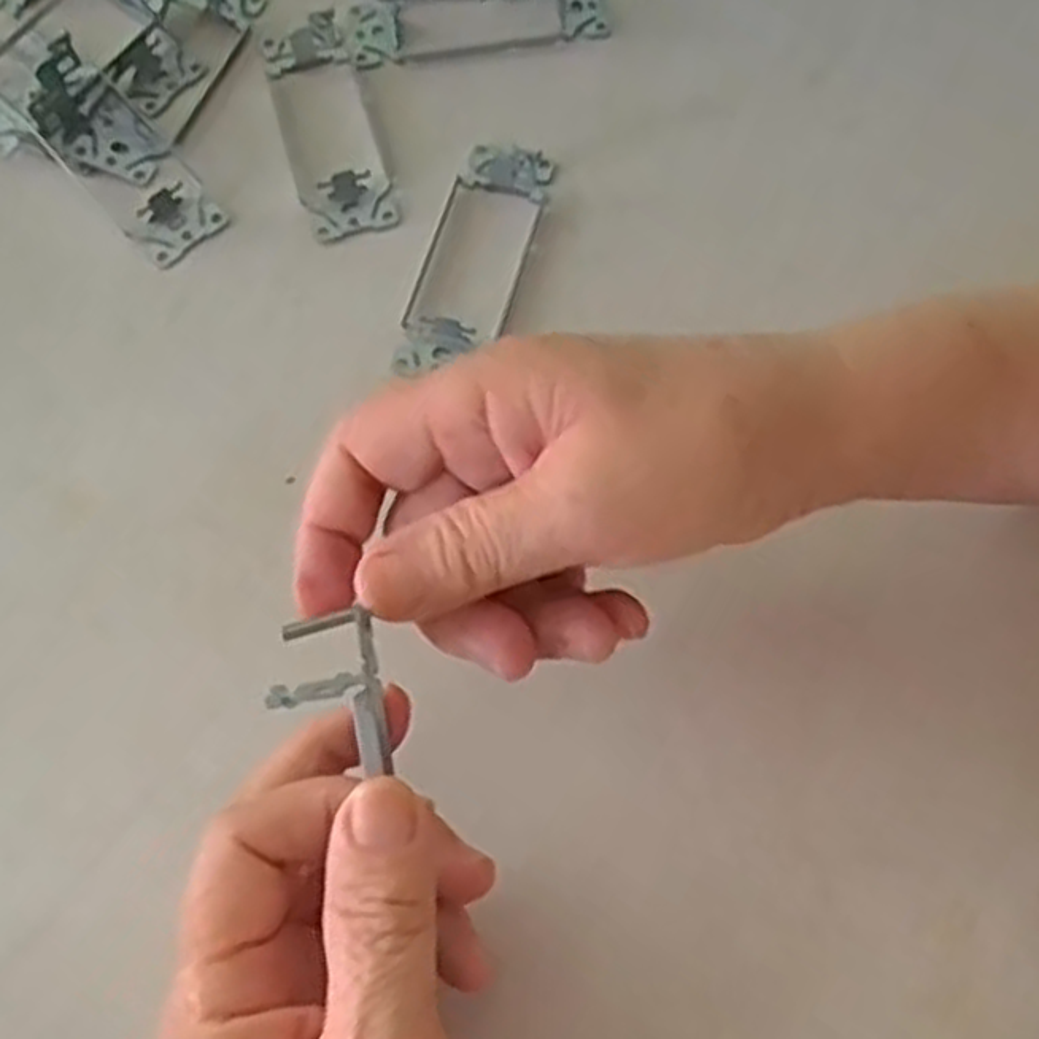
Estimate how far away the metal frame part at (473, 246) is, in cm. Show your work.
Edge pixels: (510, 144), (435, 367)
Real size ≈ 8.8 cm
Size in the image = sqrt((510 - 435)^2 + (367 - 144)^2) = 235 px
Focal length ≈ 1110 px
Distance from the camera = focal length * real size / size in the image = 1110 * 8.8 / 235 = 41.6 cm
